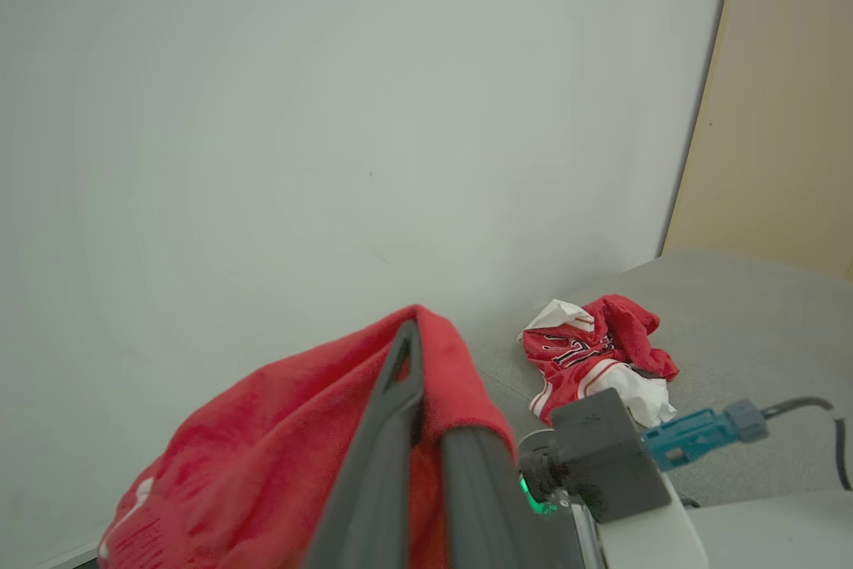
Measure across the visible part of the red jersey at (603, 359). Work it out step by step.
Physical span ~ 20.0 cm
Opposite edges: (526, 356), (674, 362)
Span in the image = sqrt((674 - 526)**2 + (362 - 356)**2) = 148 px
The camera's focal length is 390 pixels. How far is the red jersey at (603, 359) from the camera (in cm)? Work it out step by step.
Distance from the camera = focal length * physical span / span in the image = 390 * 20.0 / 148 = 52.7 cm
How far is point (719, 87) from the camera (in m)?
1.242
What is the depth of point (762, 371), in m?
0.535
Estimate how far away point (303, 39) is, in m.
0.558
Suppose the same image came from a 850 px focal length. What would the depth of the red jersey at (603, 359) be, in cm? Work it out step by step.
Distance from the camera = focal length * physical span / span in the image = 850 * 20.0 / 148 = 114.9 cm
